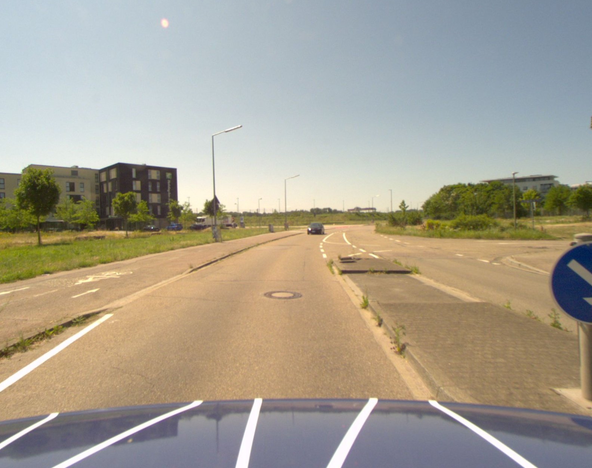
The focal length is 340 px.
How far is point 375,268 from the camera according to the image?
11486mm

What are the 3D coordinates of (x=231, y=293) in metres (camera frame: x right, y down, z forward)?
(-1.52, 1.37, 7.70)

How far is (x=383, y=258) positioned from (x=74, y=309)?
1249 cm

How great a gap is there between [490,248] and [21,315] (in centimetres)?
2247

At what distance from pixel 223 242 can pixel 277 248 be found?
6411 millimetres

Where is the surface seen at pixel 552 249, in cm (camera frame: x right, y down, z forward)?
(1376, 82, 2026)

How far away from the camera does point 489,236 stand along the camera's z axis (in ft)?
96.5

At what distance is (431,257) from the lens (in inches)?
635

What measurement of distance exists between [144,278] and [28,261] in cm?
783

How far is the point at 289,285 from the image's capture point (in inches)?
364

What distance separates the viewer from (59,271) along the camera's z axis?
33.5ft

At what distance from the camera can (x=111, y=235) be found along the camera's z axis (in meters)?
35.0

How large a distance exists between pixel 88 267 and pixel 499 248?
69.9 ft

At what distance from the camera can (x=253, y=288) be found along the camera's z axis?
8742mm

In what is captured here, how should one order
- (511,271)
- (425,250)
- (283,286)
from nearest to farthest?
(283,286)
(511,271)
(425,250)

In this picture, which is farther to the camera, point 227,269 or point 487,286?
point 227,269

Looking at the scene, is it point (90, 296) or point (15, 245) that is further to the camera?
point (15, 245)

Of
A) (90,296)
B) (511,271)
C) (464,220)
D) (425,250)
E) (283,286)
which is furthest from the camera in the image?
(464,220)

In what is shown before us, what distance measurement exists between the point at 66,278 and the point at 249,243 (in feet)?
53.5

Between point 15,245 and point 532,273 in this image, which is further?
point 15,245

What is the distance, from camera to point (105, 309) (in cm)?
641

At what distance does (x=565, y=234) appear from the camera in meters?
30.5

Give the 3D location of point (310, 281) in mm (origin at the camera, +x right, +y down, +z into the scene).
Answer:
(343, 1352, 9846)
